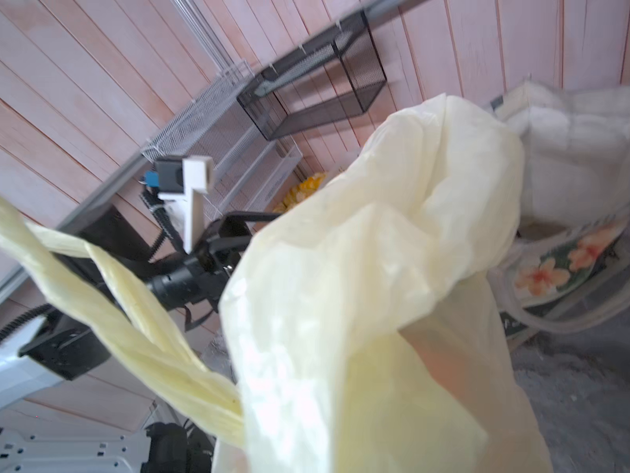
What's the range from the camera to the spot at x=569, y=181? -> Its depth is about 0.358 meters.
Can you see whether the spot at x=299, y=429 or the spot at x=1, y=21 is farther from the camera? -> Probably the spot at x=1, y=21.
Estimate how far from the lens the spot at x=411, y=76 is. -> It's roughly 0.559 meters from the lens.
What depth would a depth sensor at the camera report for the spot at x=222, y=88? -> Roughly 0.655 meters from the viewpoint.
What's the range from the camera to the spot at x=167, y=30? -> 0.667 meters.
Distance from camera to the spot at x=147, y=103: does it exceed 0.4 meters? Yes or no? -> yes
Estimate the real-world distance between the spot at x=1, y=21 and the spot at x=569, y=181. -> Roughly 1.003 meters in a straight line.
